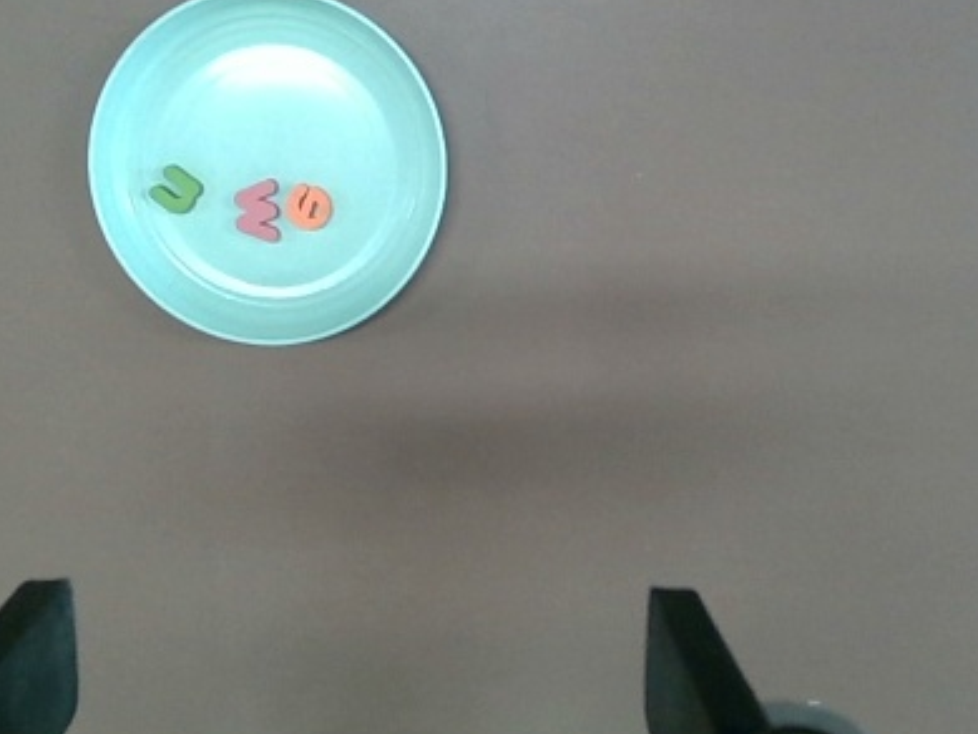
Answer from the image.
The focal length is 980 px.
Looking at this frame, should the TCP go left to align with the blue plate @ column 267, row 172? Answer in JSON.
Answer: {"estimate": true}
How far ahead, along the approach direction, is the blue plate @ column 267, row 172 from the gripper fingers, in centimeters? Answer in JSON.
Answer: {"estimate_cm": 40.4}
